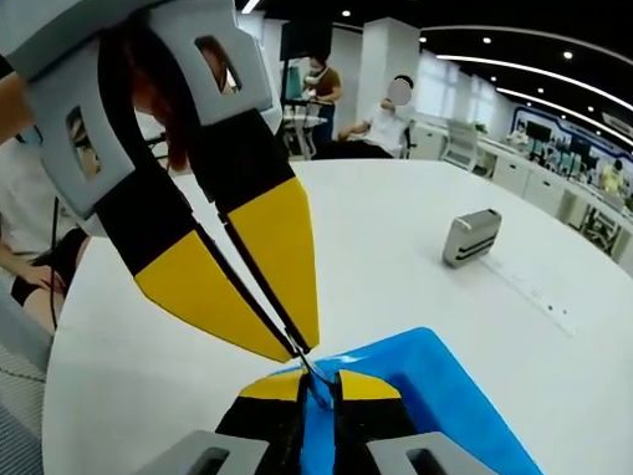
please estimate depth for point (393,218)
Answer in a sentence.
The distance between the lens and point (393,218) is 0.461 m.
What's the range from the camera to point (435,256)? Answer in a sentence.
In this image, the depth of point (435,256) is roughly 0.361 m.
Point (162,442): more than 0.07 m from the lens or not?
Yep.
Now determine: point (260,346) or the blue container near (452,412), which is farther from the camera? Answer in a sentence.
Checking point (260,346) against the blue container near (452,412), the farther from the camera turns out to be the blue container near (452,412).
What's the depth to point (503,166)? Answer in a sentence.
The camera is separated from point (503,166) by 2.114 m.
